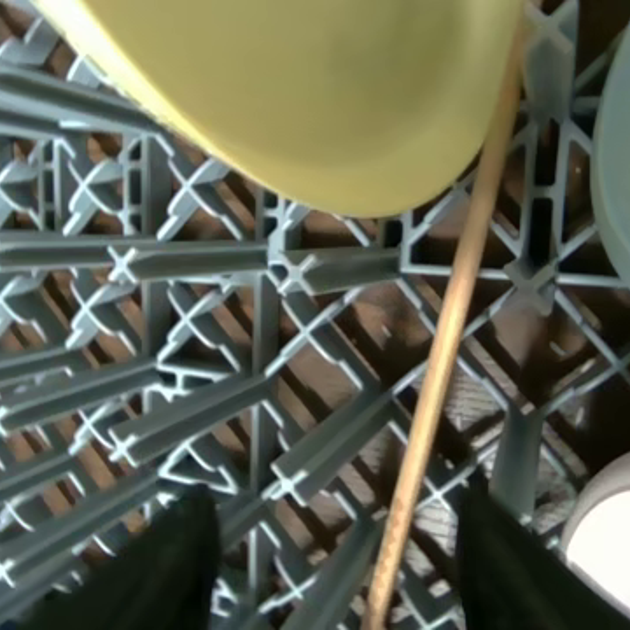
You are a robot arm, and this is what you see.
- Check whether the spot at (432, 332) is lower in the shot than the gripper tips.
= no
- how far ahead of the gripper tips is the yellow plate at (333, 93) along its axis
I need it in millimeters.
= 52
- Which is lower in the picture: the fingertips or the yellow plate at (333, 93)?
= the fingertips
